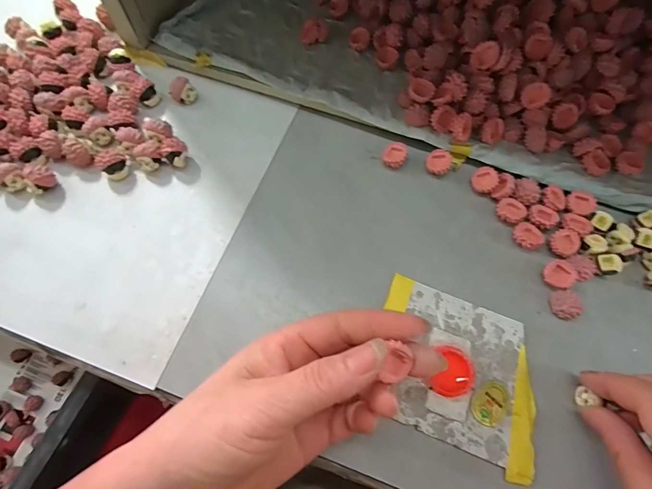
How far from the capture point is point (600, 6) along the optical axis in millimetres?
292

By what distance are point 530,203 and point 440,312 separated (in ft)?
0.366

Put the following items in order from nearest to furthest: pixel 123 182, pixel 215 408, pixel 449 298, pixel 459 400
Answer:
1. pixel 215 408
2. pixel 459 400
3. pixel 449 298
4. pixel 123 182

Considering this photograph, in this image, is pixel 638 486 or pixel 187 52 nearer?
pixel 638 486

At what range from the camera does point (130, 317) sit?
244 mm

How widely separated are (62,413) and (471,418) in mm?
412

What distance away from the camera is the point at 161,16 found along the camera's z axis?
32.4 centimetres

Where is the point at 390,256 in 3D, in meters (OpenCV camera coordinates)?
(0.047, 0.009, 0.264)

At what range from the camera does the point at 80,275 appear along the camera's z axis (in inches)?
10.03

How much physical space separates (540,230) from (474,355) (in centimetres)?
10.9

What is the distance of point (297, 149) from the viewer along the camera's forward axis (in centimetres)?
30.1

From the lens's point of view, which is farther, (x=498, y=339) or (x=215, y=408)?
(x=498, y=339)

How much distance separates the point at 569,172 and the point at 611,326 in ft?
0.387

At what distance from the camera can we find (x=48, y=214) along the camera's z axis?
27.0 cm

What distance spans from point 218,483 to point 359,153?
0.793 feet

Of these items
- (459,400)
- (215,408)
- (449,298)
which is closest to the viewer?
(215,408)

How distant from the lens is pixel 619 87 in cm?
28.5

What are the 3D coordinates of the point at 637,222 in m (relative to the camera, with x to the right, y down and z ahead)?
(0.236, -0.017, 0.274)

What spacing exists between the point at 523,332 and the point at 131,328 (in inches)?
10.36

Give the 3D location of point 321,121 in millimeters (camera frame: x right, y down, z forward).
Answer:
(-4, -106, 312)

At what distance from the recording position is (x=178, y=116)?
309mm

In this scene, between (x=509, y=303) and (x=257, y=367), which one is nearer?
(x=257, y=367)

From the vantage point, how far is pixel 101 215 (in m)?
0.269
